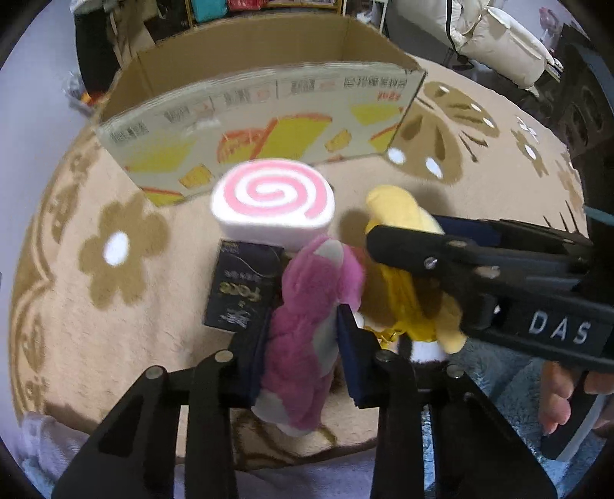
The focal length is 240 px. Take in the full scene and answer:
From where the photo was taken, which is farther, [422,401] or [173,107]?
[173,107]

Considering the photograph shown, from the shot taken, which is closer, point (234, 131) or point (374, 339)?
point (374, 339)

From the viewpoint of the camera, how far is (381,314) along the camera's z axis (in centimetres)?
17.0

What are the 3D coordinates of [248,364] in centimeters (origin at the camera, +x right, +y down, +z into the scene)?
(-1.9, 4.0, 7.6)

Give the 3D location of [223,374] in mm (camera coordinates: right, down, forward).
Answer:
(-27, 42, 69)

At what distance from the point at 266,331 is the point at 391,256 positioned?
67mm

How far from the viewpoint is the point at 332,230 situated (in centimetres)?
19.6

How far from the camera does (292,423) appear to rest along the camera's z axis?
90mm

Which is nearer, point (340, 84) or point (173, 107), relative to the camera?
point (173, 107)

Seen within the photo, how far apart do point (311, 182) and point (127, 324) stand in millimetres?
186

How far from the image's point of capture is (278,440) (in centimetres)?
13.3

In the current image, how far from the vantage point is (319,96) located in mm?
137

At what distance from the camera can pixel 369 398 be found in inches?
2.47

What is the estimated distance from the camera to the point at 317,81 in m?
0.123

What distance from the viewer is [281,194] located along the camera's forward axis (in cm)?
14.7

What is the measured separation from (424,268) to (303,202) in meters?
0.084

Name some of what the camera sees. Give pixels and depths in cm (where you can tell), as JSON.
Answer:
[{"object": "small black packet", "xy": [242, 284], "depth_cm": 15.4}, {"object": "yellow plush toy", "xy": [399, 215], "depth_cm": 12.3}, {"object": "open cardboard box", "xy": [269, 111], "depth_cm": 13.8}, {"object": "pink plush toy", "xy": [307, 307], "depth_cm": 10.8}, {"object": "pink-and-white swirl cushion", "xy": [273, 200], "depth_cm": 14.5}, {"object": "pale padded jacket", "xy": [499, 38]}]

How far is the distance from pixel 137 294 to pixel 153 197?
8.5 cm
